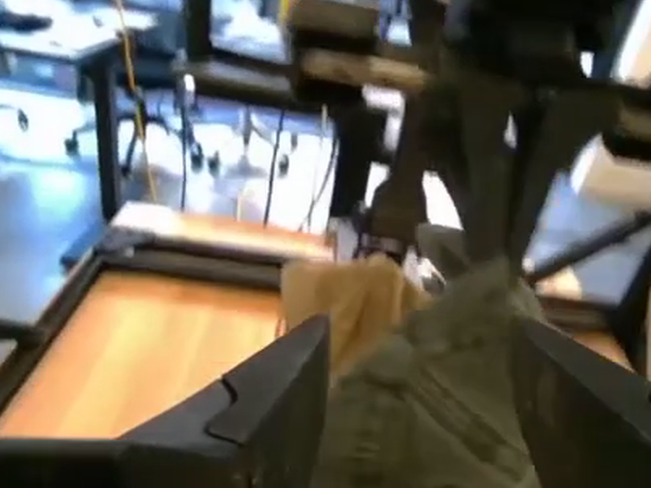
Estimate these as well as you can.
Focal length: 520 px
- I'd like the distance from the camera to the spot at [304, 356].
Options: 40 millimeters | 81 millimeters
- 81 millimeters
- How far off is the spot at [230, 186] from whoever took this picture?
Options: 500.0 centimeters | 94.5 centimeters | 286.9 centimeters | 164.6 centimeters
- 286.9 centimeters
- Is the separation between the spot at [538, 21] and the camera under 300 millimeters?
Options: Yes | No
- Yes
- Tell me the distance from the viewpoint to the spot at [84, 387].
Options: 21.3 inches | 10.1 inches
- 21.3 inches
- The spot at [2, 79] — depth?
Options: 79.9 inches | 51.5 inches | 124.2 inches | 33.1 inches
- 124.2 inches
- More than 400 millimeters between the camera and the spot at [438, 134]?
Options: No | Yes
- No
